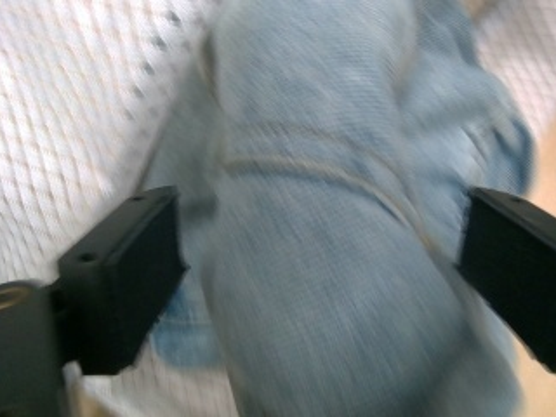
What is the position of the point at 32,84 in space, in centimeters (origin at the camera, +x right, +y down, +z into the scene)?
(-12.6, -6.4, 19.8)

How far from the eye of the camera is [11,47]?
203 mm

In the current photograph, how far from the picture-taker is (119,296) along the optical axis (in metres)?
0.07

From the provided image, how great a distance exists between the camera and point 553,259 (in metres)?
0.07

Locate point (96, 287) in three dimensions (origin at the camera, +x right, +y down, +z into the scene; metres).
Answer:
(-0.032, 0.014, 0.068)

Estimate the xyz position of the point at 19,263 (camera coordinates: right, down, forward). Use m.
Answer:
(-0.118, 0.025, 0.176)

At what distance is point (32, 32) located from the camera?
20.3 centimetres

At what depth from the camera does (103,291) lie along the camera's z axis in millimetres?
68

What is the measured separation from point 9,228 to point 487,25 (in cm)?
28.6

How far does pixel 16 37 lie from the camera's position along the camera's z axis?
0.20m

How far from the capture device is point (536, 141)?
21.0 cm

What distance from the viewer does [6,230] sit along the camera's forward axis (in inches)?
7.10

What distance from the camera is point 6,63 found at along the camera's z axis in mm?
201

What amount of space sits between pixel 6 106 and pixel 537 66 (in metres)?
0.30
